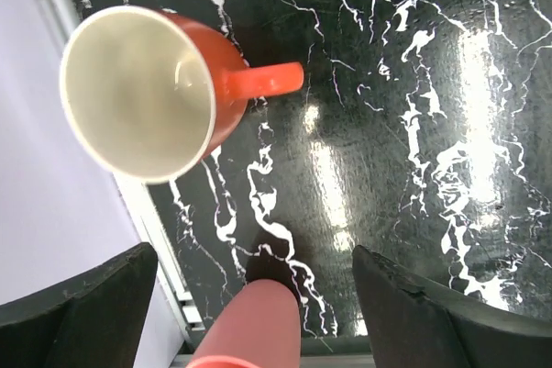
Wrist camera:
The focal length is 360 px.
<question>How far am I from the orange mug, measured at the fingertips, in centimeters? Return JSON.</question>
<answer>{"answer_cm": 14.3}</answer>
